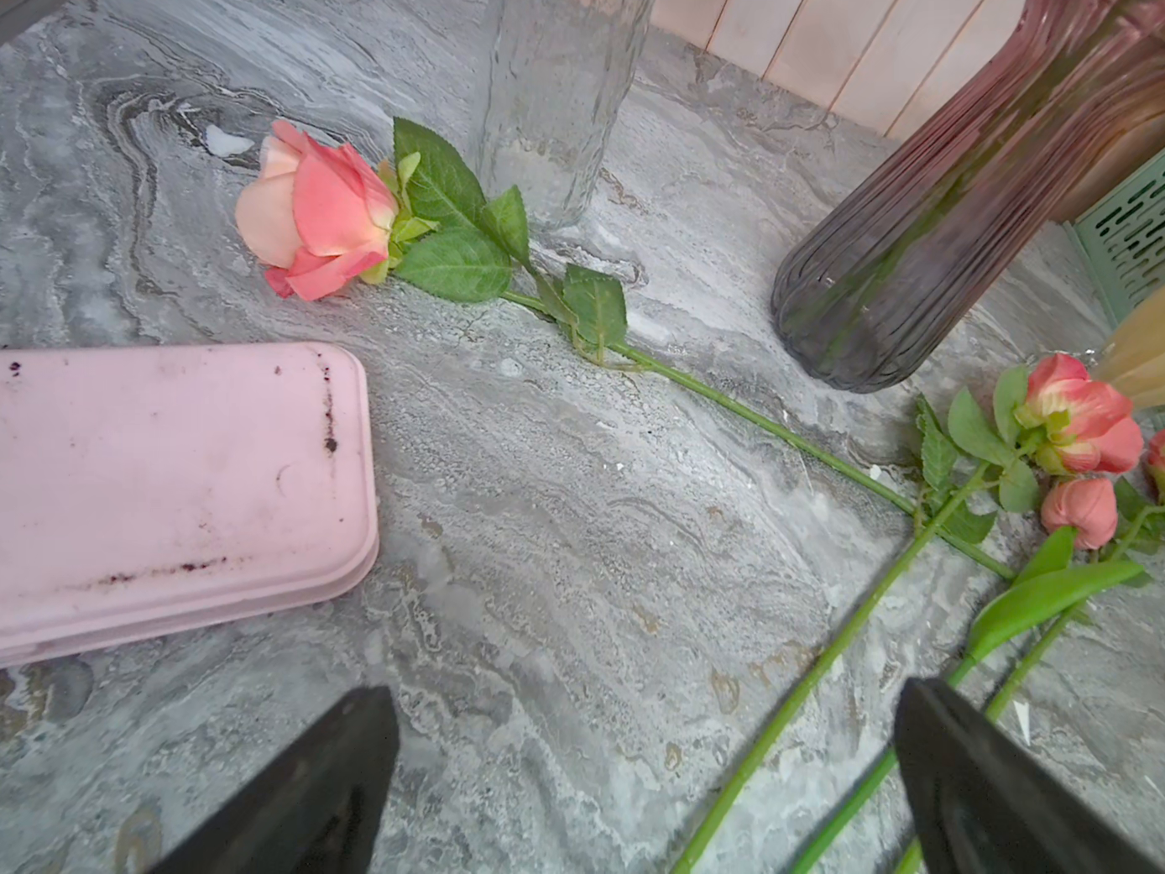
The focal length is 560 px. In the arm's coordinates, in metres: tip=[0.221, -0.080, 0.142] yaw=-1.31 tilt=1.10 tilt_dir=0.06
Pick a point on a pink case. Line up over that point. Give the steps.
Pink case: pixel (97, 498)
Going straight down, the gripper lands at: (512, 748)
Offset right in the image ≈ -0.137 m
Offset up in the image ≈ 0.057 m
Image right, in the arm's axes = (cos(yaw), sin(yaw)) = (cos(-1.31), sin(-1.31)) = (0.258, -0.966)
Image up, in the arm's axes = (-sin(yaw), cos(yaw)) = (0.966, 0.258)
Move = offset right × image right + offset up × image up = -0.137 × (0.258, -0.966) + 0.057 × (0.966, 0.258) = (0.020, 0.147) m
New position = tip + move = (0.221, -0.080) + (0.020, 0.147) = (0.241, 0.067) m
Length of the move = √(0.020² + 0.147²) = 0.148 m
Lined up before moving (within 0.02 m)? 0.148 ≥ 0.02, so no
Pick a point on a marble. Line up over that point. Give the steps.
Marble: pixel (623, 567)
Going straight down, the gripper lands at: (512, 748)
Offset right in the image ≈ 0.040 m
Offset up in the image ≈ 0.063 m
Image right, in the arm's axes = (cos(yaw), sin(yaw)) = (cos(-1.31), sin(-1.31)) = (0.258, -0.966)
Image up, in the arm's axes = (-sin(yaw), cos(yaw)) = (0.966, 0.258)
Move = offset right × image right + offset up × image up = 0.040 × (0.258, -0.966) + 0.063 × (0.966, 0.258) = (0.071, -0.022) m
New position = tip + move = (0.221, -0.080) + (0.071, -0.022) = (0.292, -0.102) m
Length of the move = √(0.071² + (-0.022)²) = 0.074 m
Lined up before moving (within 0.02 m)? 0.074 ≥ 0.02, so no
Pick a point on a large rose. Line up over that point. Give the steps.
Large rose: pixel (316, 211)
Going straight down, the gripper lands at: (512, 748)
Offset right in the image ≈ -0.108 m
Offset up in the image ≈ 0.172 m
Image right, in the arm's axes = (cos(yaw), sin(yaw)) = (cos(-1.31), sin(-1.31)) = (0.258, -0.966)
Image up, in the arm's axes = (-sin(yaw), cos(yaw)) = (0.966, 0.258)
Move = offset right × image right + offset up × image up = -0.108 × (0.258, -0.966) + 0.172 × (0.966, 0.258) = (0.138, 0.149) m
New position = tip + move = (0.221, -0.080) + (0.138, 0.149) = (0.359, 0.069) m
Length of the move = √(0.138² + 0.149²) = 0.203 m
Lined up before moving (within 0.02 m)? 0.203 ≥ 0.02, so no
